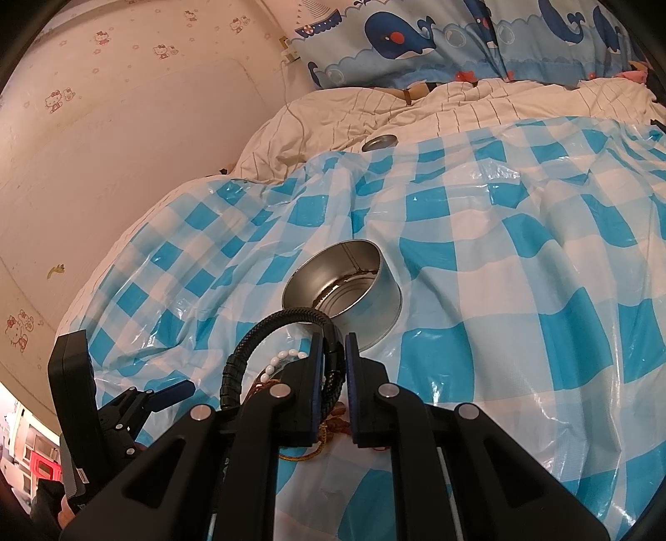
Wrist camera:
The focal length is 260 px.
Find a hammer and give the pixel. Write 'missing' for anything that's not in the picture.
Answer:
missing
